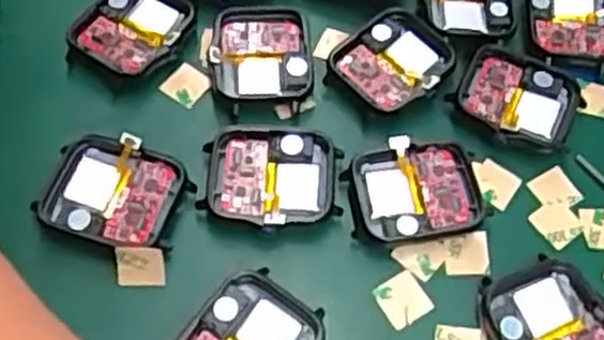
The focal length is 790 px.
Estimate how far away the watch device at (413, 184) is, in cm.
27.8
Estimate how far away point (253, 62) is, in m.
0.301
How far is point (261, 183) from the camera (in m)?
0.273
